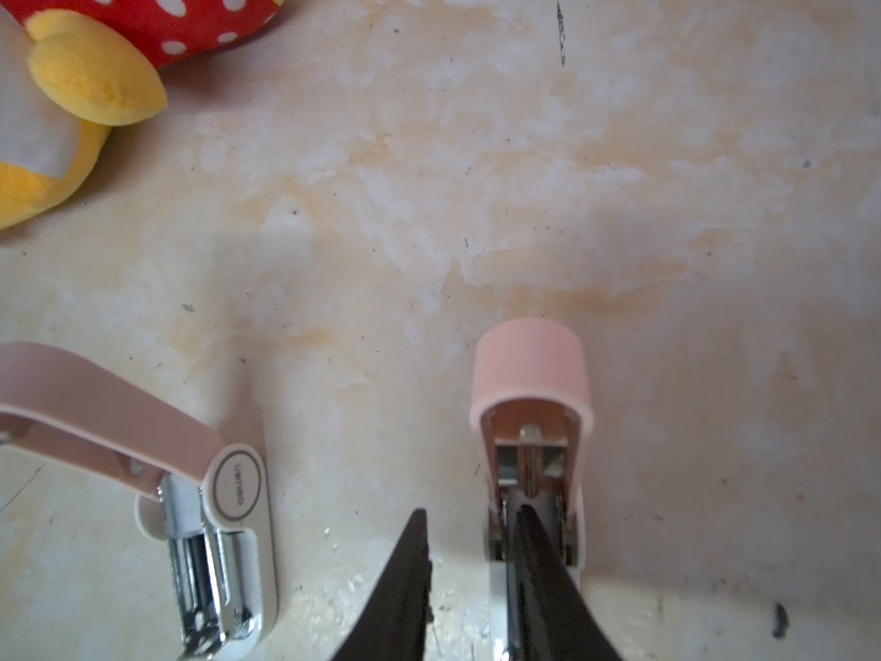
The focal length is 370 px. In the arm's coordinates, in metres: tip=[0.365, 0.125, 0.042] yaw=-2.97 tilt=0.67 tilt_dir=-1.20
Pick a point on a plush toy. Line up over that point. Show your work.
Plush toy: at (30, 102)
Going straight down, the gripper lands at: (478, 500)
Gap right in the picture ≈ -0.142 m
Gap up in the picture ≈ 0.122 m
Picture right, in the arm's axes = (cos(yaw), sin(yaw)) = (cos(-2.97), sin(-2.97)) = (-0.985, -0.171)
Picture up, in the arm's axes = (-sin(yaw), cos(yaw)) = (0.171, -0.985)
Move = gap right × picture right + gap up × picture up = -0.142 × (-0.985, -0.171) + 0.122 × (0.171, -0.985) = (0.161, -0.096) m
Goal = tip + move = (0.365, 0.125) + (0.161, -0.096) = (0.526, 0.029) m
Distance to move = √(0.161² + (-0.096)²) = 0.187 m
Lined up to begin with (within 0.02 m)? 0.187 ≥ 0.02, so no
